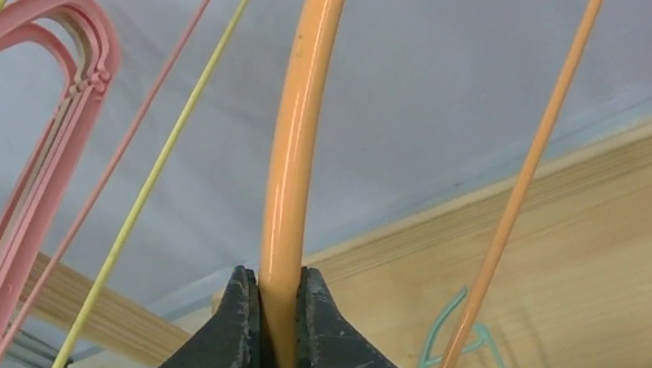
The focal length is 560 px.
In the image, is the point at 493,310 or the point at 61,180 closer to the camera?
the point at 61,180

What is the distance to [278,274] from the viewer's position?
0.12m

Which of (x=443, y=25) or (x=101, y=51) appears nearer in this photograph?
(x=101, y=51)

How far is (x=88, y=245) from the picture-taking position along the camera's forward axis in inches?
27.93

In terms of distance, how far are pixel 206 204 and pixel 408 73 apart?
28.7 centimetres

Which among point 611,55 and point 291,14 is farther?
point 611,55

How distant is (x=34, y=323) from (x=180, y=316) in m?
0.23

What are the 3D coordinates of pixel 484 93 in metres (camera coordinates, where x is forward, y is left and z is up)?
(0.624, -0.169, 0.096)

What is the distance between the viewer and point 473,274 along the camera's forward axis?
23.42 inches

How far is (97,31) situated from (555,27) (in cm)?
43.1

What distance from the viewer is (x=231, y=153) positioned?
0.64 metres

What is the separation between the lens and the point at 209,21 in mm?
525

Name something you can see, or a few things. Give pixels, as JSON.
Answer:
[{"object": "orange hanger", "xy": [309, 93]}]

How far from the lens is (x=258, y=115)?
60.6cm

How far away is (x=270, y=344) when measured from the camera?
0.390 ft

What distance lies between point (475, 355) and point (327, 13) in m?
0.48

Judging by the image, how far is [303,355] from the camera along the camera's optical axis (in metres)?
0.10

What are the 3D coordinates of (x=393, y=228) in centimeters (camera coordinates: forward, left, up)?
(62.3, -7.2, -5.0)
